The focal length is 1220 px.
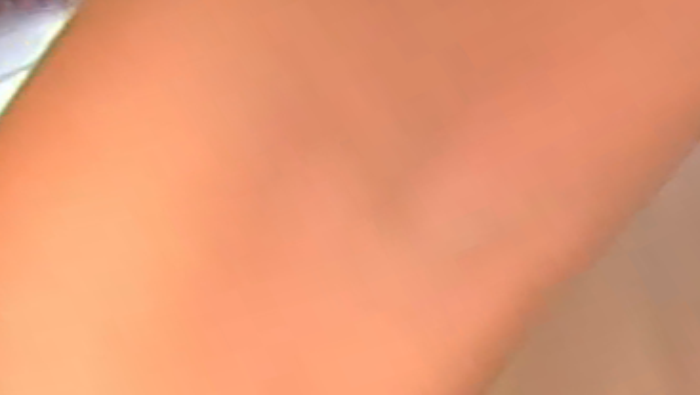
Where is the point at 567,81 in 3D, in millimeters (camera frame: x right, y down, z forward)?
(28, -15, 154)

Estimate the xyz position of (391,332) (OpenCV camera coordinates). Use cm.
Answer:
(0.6, 1.9, 17.4)

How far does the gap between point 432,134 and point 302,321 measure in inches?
1.34

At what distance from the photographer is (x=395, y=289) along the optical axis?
0.561ft

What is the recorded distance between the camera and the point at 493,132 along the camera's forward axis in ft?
0.521

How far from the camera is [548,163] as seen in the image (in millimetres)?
161

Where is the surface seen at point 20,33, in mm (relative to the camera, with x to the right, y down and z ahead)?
(-319, -159, 1178)

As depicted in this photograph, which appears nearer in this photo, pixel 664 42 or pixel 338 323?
pixel 664 42

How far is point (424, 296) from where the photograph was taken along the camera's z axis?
172 mm

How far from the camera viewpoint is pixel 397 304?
0.565 feet

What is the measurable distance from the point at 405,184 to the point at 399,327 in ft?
0.075

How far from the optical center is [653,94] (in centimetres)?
15.8

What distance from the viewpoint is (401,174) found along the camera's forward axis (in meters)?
0.163

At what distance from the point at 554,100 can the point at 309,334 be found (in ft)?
0.160

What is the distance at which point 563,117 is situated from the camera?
0.157 m

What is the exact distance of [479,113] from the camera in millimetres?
158
